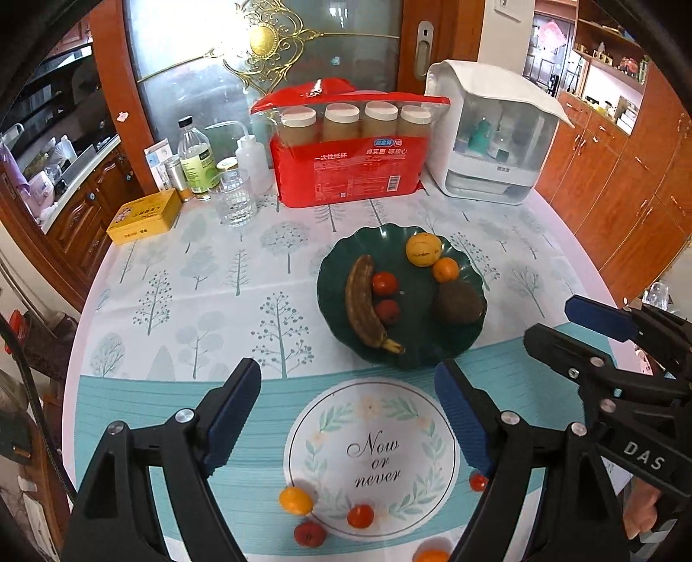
Would a gripper starting at the left edge of the image have less or more risk of hitting the white dispenser box at pixel column 493, row 147 than one at the right edge? less
For the shortest reach from an image edge to the yellow tin at pixel column 145, row 215, should the arm enter from the left or right edge? left
To tow the white dispenser box at pixel column 493, row 147 toward the nearer side edge of the picture, do you pull it right? yes
